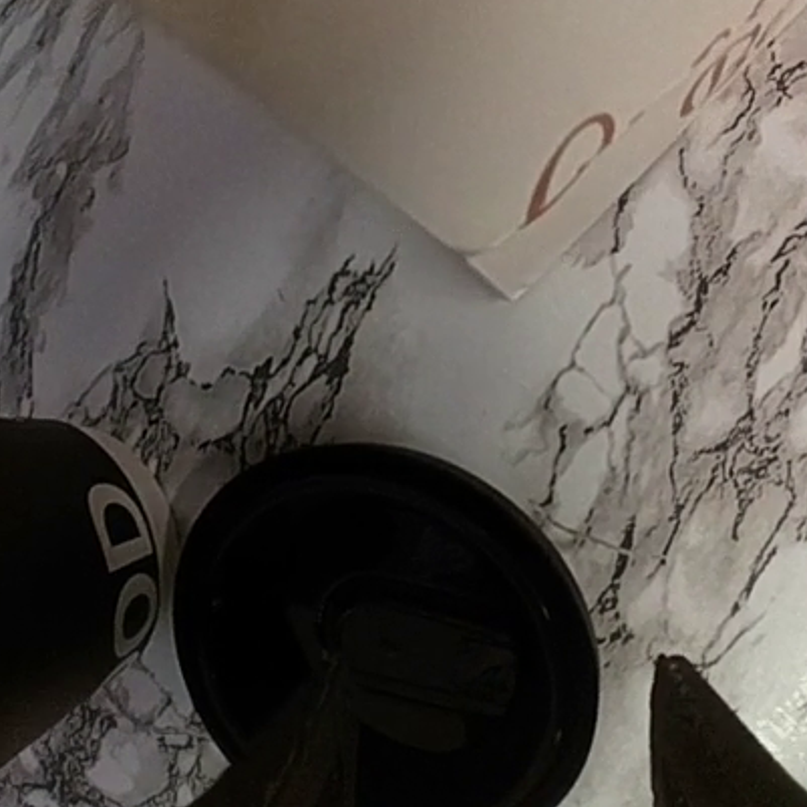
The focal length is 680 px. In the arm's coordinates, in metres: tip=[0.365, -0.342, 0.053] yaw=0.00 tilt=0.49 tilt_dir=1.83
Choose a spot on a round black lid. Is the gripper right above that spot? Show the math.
Round black lid: at (383, 628)
Going straight down, the gripper lands at: (521, 632)
Offset right in the image ~ -0.029 m
Offset up in the image ~ -0.003 m
Image right, in the arm's axes = (cos(yaw), sin(yaw)) = (cos(0.00), sin(0.00)) = (1.000, 0.000)
Image up, in the arm's axes = (-sin(yaw), cos(yaw)) = (0.000, 1.000)
Move = offset right * image right + offset up * image up = -0.029 * (1.000, 0.000) + (-0.003) * (0.000, 1.000) = (-0.029, -0.003) m
New position = tip + move = (0.365, -0.342) + (-0.029, -0.003) = (0.336, -0.345) m
Length of the move = sqrt((-0.029)**2 + (-0.003)**2) = 0.029 m
Lined up (within 0.02 m)? 0.029 >= 0.02, so no
